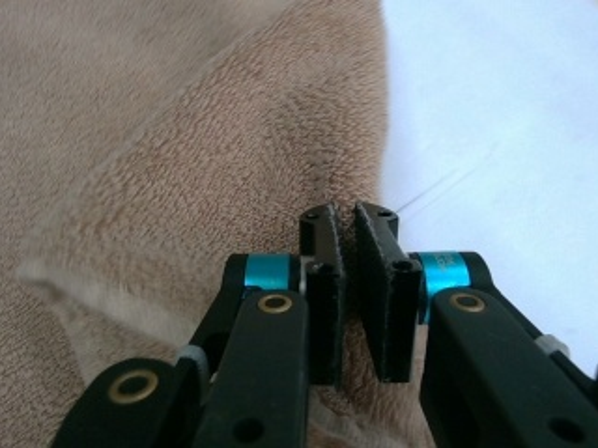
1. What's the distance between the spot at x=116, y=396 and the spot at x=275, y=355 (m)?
0.022 m
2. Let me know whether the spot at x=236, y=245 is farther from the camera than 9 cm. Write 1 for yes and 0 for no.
1
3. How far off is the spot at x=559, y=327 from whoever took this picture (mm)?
143 mm
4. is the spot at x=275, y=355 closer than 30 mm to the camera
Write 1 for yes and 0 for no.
0
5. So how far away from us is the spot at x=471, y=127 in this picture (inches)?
7.0 in
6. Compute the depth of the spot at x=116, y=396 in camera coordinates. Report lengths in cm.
5.4 cm
